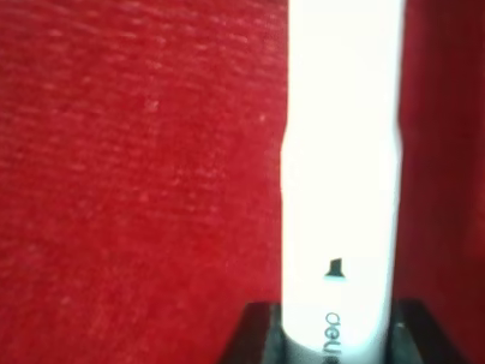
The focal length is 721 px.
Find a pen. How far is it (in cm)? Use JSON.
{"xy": [341, 157], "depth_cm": 9.4}
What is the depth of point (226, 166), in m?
0.140
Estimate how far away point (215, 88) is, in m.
0.134
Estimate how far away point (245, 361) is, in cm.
9.4
